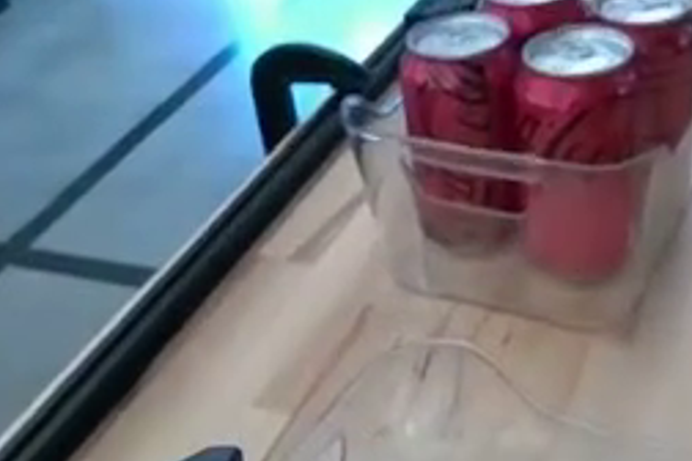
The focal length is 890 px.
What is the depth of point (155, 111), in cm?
264.5
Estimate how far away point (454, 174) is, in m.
0.454
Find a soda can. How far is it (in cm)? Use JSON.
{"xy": [641, 6], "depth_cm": 47.4}
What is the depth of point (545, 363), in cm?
46.1
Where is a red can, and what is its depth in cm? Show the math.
Location: (575, 78)
Endpoints: (575, 25), (585, 280)
Apparent size = √((585 − 575)² + (280 − 25)²) = 255 px
Real size ≈ 13.1 cm
Depth = focal length × real size ÷ apparent size = 890 × 13.1 ÷ 255 = 45.7 cm
